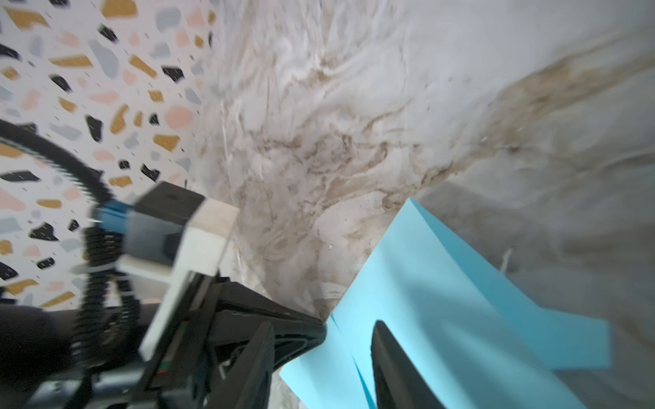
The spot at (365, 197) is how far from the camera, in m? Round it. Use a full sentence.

The spot at (365, 197) appears at a camera distance of 0.16 m.

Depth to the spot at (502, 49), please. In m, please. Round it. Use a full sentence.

The spot at (502, 49) is at a depth of 0.11 m.

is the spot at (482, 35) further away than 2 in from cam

yes

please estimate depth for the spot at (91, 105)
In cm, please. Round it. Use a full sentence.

The estimated depth of the spot at (91, 105) from the camera is 48 cm.

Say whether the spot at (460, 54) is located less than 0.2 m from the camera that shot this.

yes

